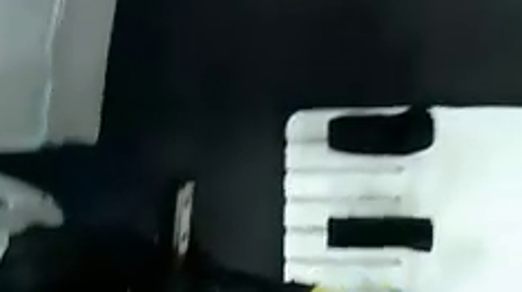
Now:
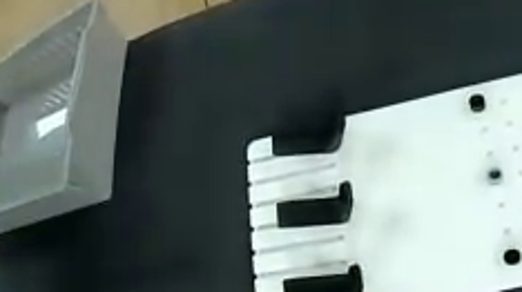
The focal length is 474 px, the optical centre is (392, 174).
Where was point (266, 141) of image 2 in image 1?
[318, 119]
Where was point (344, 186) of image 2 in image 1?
[420, 219]
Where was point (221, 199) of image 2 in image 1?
[245, 174]
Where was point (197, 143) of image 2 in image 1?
[216, 92]
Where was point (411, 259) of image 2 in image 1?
out of view
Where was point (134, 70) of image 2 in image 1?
out of view
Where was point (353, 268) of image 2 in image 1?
out of view
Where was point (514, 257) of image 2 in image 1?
out of view
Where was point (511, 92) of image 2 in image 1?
out of view
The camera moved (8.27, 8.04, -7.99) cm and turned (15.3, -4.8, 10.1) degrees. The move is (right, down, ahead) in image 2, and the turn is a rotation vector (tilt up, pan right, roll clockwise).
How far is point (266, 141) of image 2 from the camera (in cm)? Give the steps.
In image 1: (318, 119)
Lens distortion: small
Without the rotation = (318, 119) rotated by (-15.3, 4.8, -10.1) degrees = (361, 256)
Parallax in y = 256 - 141 = 115 px
Pixels from centre = 256 - 174 = 82 px
Depth = (focal length * move down - pixels from centre * move ahead) / parallax = (474 * 8.04 - 82 * (-7.99)) / 115 = (3810.96 - (-655.18)) / 115 = 4466.14 / 115 = 38.8 cm
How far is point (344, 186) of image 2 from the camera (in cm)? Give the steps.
In image 1: (420, 219)
Lens distortion: small
Without the rotation = (420, 219) rotated by (-15.3, 4.8, -10.1) degrees = (483, 344)
Parallax in y = 344 - 186 = 158 px
Pixels from centre = 344 - 174 = 170 px
Depth = (focal length * move down - pixels from centre * move ahead) / parallax = (474 * 8.04 - 170 * (-7.99)) / 158 = (3810.96 - (-1358.3)) / 158 = 5169.26 / 158 = 32.7 cm
